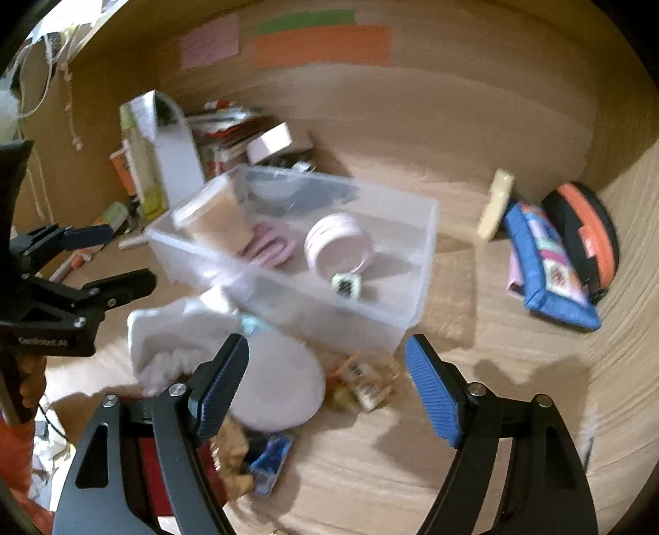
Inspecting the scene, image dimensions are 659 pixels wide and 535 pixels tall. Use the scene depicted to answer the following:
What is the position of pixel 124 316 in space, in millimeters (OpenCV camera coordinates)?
(-232, 49, 222)

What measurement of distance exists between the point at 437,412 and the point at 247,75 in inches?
18.28

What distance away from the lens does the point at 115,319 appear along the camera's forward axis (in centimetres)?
21.9

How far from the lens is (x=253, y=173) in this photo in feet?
1.005

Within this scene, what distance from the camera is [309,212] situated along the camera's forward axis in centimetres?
31.6

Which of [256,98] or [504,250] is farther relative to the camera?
[256,98]

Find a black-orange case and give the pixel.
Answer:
[585,231]

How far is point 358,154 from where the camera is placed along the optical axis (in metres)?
0.350

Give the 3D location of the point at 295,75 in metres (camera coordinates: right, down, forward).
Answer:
(-0.045, -0.291, 0.290)

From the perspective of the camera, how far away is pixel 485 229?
0.987 feet

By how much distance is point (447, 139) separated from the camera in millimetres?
284

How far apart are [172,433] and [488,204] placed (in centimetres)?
37.5

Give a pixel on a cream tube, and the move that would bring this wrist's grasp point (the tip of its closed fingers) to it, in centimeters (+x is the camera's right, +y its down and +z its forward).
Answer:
[496,204], offset (21.9, -12.6, 13.6)

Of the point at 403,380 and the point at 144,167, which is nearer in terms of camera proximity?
the point at 403,380

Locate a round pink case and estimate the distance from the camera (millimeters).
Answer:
(336, 243), 216 millimeters

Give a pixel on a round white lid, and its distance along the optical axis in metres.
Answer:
(280,379), 0.151 metres

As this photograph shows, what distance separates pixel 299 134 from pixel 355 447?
1.223ft

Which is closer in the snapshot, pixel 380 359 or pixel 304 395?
pixel 304 395

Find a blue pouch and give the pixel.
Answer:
(548, 272)

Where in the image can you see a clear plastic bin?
[428,231]

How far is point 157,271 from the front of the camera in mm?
274

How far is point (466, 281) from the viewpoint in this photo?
254mm

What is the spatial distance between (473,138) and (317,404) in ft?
1.173
